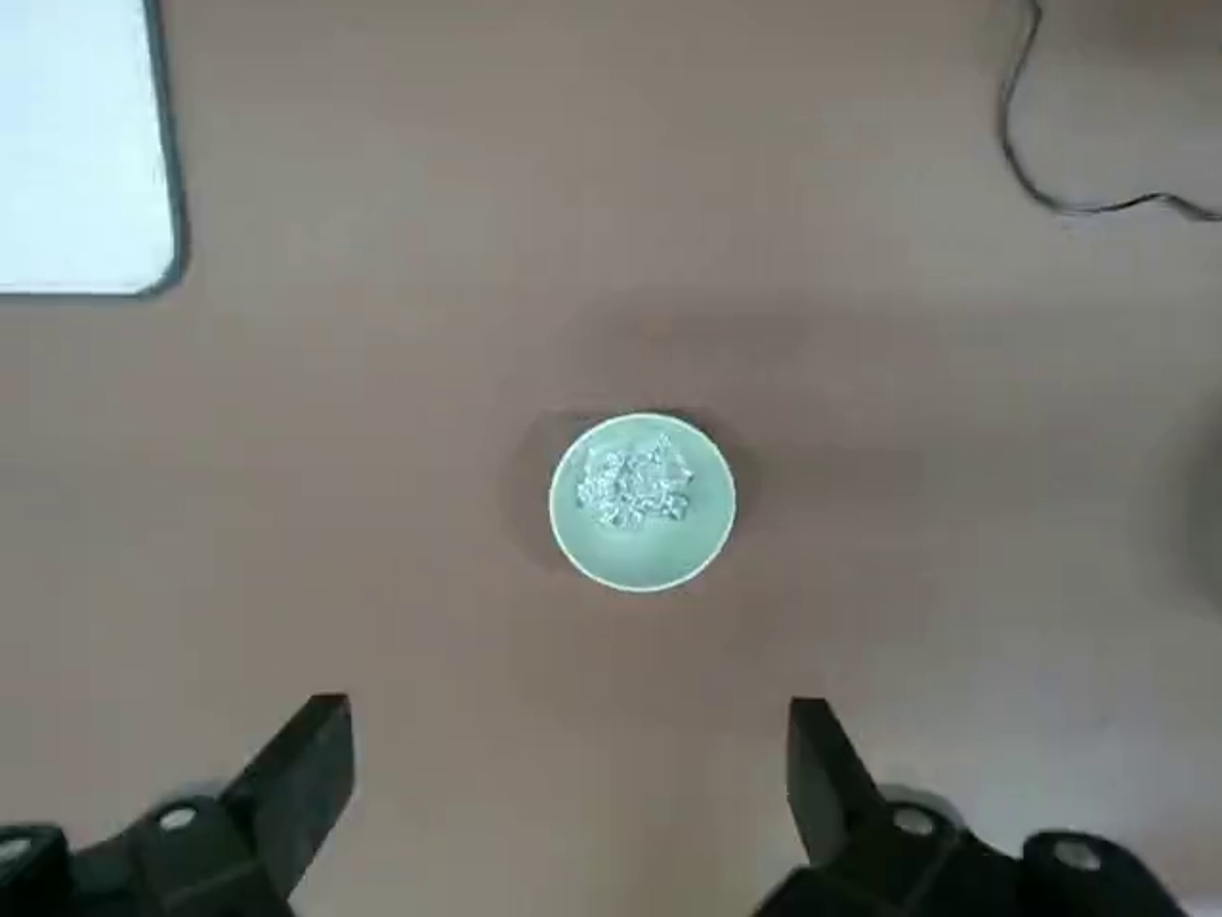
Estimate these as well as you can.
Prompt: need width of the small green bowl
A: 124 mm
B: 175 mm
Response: A

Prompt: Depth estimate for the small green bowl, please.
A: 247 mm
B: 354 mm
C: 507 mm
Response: C

